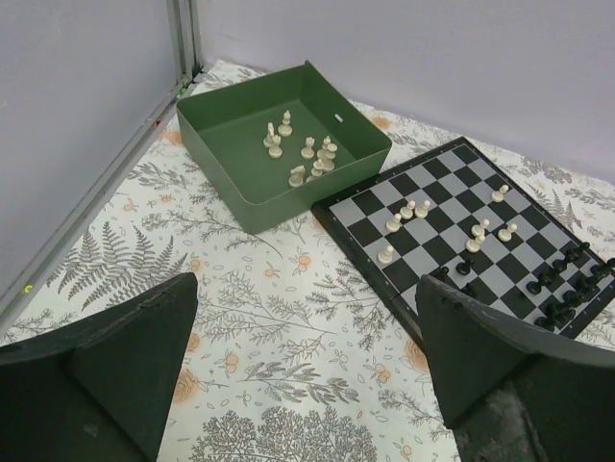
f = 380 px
Compared with the jaws, the green tray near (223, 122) is off to the left.
The distance separating the chessboard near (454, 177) from the fingertips is 42.2 cm.
Laterally, the floral cloth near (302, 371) lies away from the gripper tips by 0.5 cm to the left.
Laterally, the black pawn near (464, 267) lies away from the gripper tips by 17.7 cm to the right.
